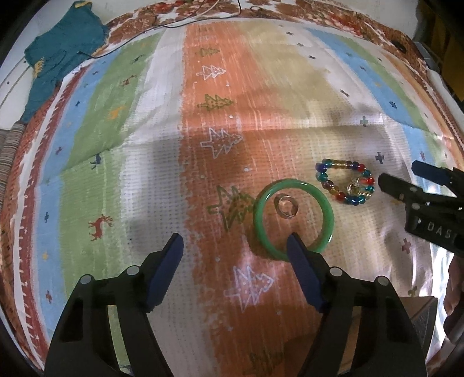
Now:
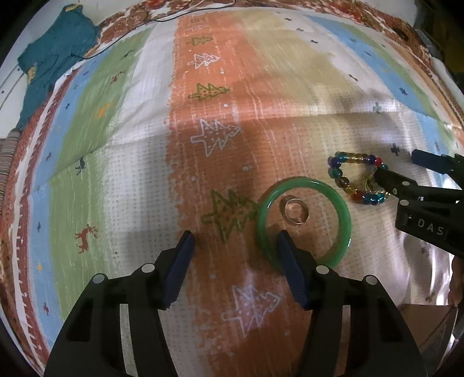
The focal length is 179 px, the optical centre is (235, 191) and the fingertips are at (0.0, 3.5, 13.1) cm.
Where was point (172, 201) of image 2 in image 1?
[183, 195]
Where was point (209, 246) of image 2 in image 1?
[214, 233]
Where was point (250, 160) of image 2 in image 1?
[250, 163]
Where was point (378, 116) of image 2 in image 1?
[364, 129]
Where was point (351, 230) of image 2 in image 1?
[333, 226]
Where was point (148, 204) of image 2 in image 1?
[161, 197]
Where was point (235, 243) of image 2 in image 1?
[236, 231]
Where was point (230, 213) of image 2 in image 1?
[233, 206]
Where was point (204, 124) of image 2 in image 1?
[212, 132]
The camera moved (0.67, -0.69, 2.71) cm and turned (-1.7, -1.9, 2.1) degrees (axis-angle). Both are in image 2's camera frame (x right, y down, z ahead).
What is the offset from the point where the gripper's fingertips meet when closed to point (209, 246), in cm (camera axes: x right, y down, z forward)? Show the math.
In image 1: (214, 233)
Lens distortion: small
Without the rotation = (214, 233) rotated by (1.7, 1.9, -2.1) degrees = (222, 228)
Parallax in y = 228 - 246 = -18 px
Pixels from centre = 228 - 191 = 37 px
Depth = (focal length * move down - pixels from centre * move ahead) / parallax = (179 * (-0.69) - 37 * 2.71) / (-18) = (-123.51 - 100.27) / (-18) = -223.78 / (-18) = 12.4 cm
Right of the camera: about -1.9 cm
Down from the camera: about 4.0 cm
Offset = (right, down, depth) - fingertips = (-1.9, 4.0, 12.4) - (0.0, 3.5, 13.1) = (-1.9, 0.5, -0.7) cm
Between the fingers? yes
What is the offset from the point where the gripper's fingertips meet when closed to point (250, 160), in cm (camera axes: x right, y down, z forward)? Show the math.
In image 1: (250, 163)
Lens distortion: small
Without the rotation = (250, 163) rotated by (1.7, 1.9, -2.1) degrees = (255, 157)
Parallax in x = 255 - 250 = 5 px, too small to triangulate
Depth: about 13.4 cm
Right of the camera = (x - centre x) * depth / focal length = (250 - 235) * 13.4 / 179 = 1.1 cm
Down from the camera = (y - centre y) * depth / focal length = (160 - 191) * 13.4 / 179 = -2.3 cm
Offset = (right, down, depth) - fingertips = (1.1, -2.3, 13.4) - (0.0, 3.5, 13.1) = (1.1, -5.8, 0.3) cm
Between the fingers? no
